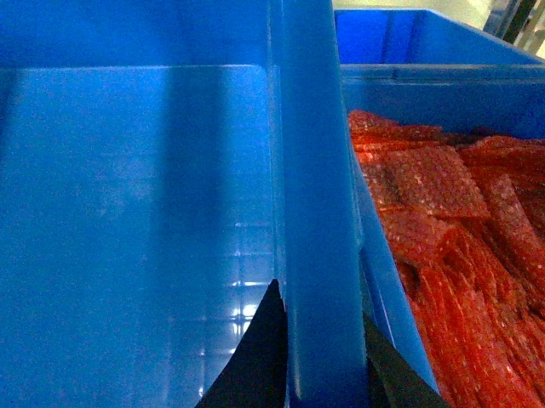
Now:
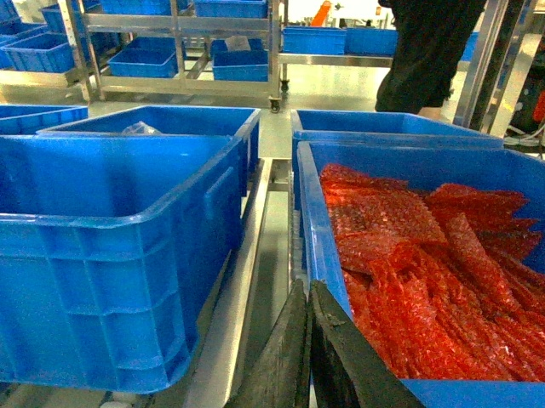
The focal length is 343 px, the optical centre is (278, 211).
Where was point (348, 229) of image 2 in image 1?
[381, 201]
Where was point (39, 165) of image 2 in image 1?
out of view
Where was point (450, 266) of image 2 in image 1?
[491, 242]
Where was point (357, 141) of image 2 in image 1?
[385, 77]
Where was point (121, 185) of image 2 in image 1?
hidden
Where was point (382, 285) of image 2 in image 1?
[434, 295]
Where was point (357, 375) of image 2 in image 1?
on the gripper
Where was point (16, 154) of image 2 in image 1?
out of view
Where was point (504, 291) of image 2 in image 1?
out of view
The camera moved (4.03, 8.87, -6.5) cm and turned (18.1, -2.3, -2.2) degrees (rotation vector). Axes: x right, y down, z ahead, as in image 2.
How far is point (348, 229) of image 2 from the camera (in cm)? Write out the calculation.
Same point in image 1: (381, 201)
Lens distortion: small
Without the rotation = (381, 201) rotated by (-18.1, 2.3, 2.2) degrees = (399, 317)
Disparity in y = 317 - 229 = 88 px
Pixels from centre = 317 - 211 = 106 px
Depth = (focal length * move down - pixels from centre * move ahead) / disparity = (343 * 8.87 - 106 * (-6.5)) / 88 = (3042.41 - (-689)) / 88 = 3731.41 / 88 = 42.4 cm
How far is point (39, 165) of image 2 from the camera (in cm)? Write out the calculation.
Same point in image 1: out of view, so can't triangulate
Depth ≈ 56.2 cm
